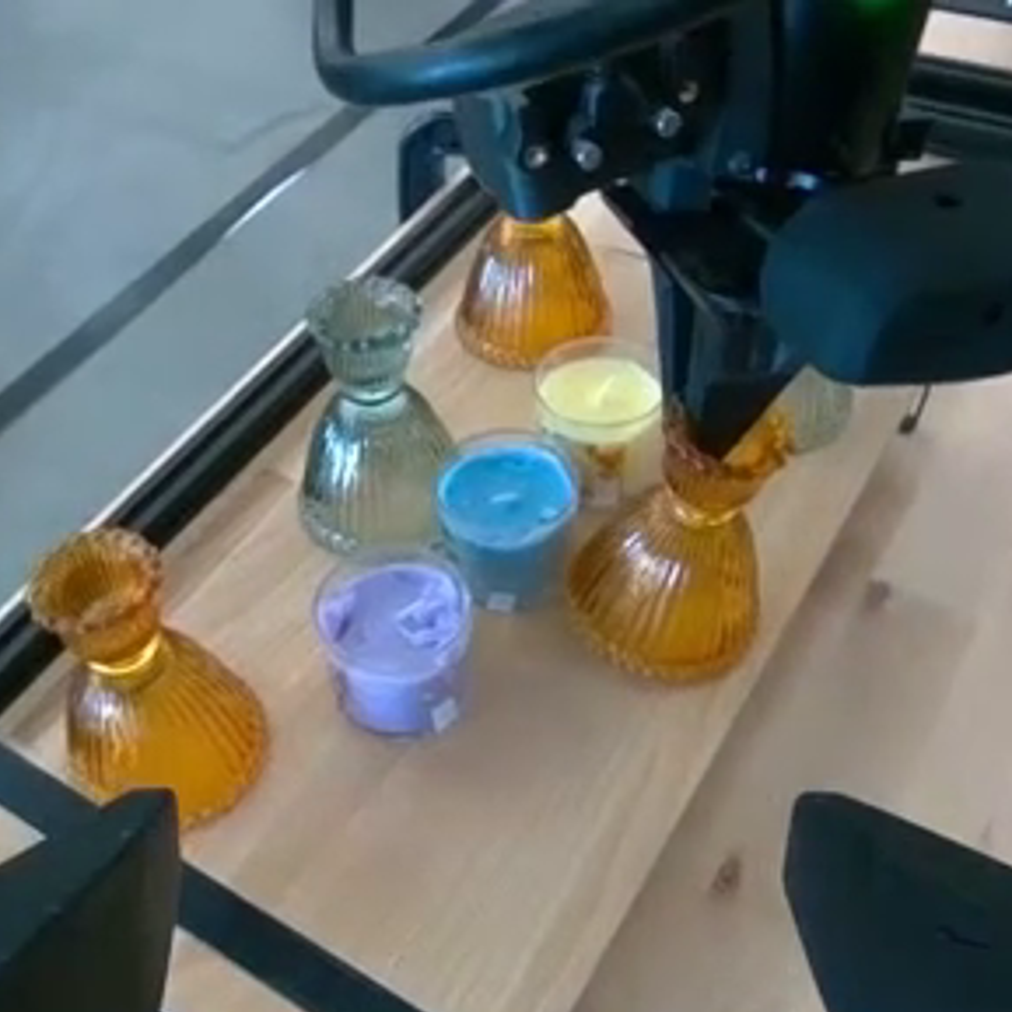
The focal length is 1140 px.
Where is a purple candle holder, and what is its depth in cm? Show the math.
Position in the image: (393, 614)
Endpoints: (393, 555), (393, 733)
Apparent size = 733 - 555 = 178 px
Real size ≈ 6.0 cm
Distance from the camera = focal length · real size / apparent size = 1140 · 6.0 / 178 = 38.4 cm
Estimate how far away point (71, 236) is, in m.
2.211
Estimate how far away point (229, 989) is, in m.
0.338
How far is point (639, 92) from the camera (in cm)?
25.0
